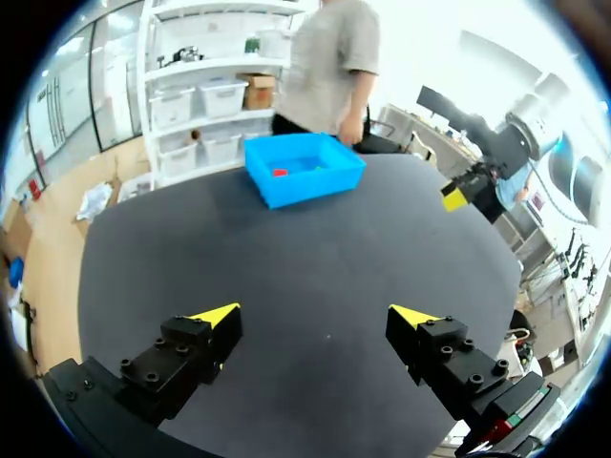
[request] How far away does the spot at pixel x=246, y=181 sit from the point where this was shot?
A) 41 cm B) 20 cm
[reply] A)
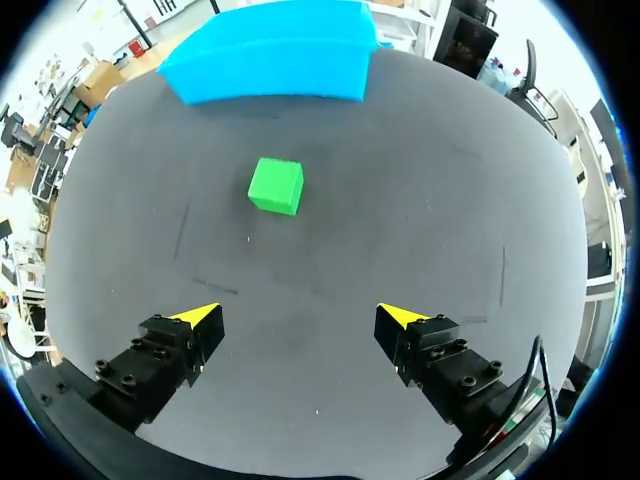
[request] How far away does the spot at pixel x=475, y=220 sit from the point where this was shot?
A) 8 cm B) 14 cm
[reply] B)
